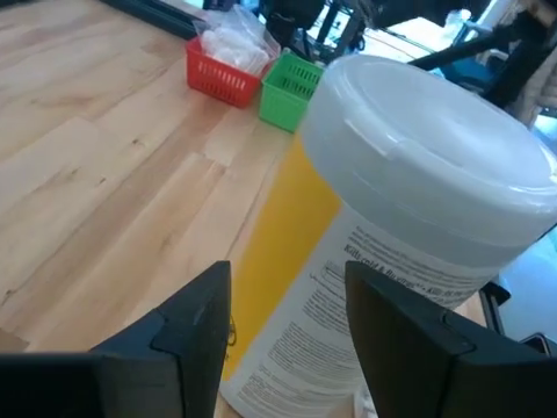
At what distance from the camera does the canister at x=410, y=221 appear?
Answer: 0.126 m
In terms of distance from the camera, does the spot at pixel x=364, y=87 exceed the spot at pixel x=402, y=333?
Answer: yes
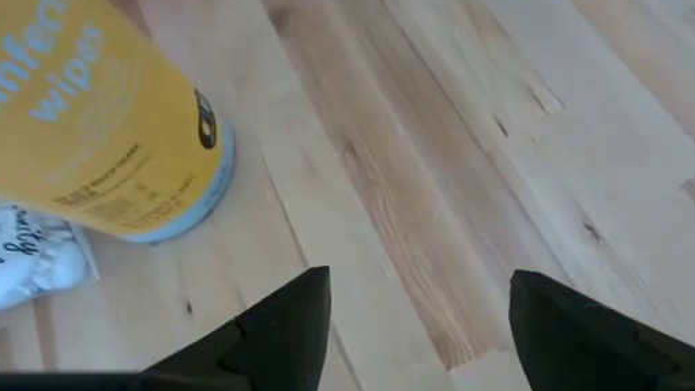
At what distance from the camera does the spot at pixel x=150, y=224 appear?
Answer: 0.263 m
In terms of distance from the camera, does the bag at x=10, y=255 exceed the yellow label at x=91, y=97?
Answer: yes
